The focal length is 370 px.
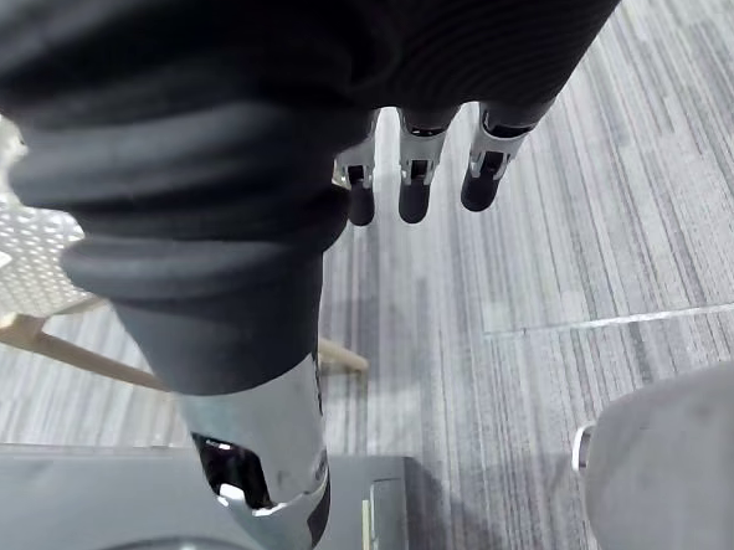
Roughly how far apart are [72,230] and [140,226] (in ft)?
0.99

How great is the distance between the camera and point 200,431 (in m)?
0.06

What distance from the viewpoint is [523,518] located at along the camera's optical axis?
0.48 m

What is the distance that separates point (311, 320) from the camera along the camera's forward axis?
60 mm

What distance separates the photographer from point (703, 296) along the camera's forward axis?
48.8 centimetres

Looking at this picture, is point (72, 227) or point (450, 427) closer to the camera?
point (72, 227)

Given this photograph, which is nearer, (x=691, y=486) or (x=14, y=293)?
(x=691, y=486)

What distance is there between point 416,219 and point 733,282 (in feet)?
1.76

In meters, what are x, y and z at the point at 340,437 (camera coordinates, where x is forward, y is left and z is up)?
(0.649, 0.046, -0.286)

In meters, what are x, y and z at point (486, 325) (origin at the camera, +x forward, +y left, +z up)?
(0.604, -0.192, -0.082)

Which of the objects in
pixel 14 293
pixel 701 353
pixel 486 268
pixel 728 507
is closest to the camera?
pixel 728 507

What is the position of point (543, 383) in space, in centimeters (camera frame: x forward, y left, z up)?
(53.3, -25.1, -15.4)

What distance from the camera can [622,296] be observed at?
0.53 meters

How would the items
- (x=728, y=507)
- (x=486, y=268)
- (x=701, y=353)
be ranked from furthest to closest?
(x=486, y=268) > (x=701, y=353) > (x=728, y=507)

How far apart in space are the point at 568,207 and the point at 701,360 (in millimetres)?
279

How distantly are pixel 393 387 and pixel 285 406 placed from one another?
1.993ft

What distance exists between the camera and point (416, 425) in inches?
23.37

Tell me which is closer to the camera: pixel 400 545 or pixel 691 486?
pixel 691 486

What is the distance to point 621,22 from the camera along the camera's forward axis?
0.70 metres

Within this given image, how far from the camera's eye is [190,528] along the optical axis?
0.24 metres

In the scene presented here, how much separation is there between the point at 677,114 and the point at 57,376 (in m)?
1.80

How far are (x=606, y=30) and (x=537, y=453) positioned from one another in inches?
30.02

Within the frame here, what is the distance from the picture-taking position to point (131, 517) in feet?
0.70
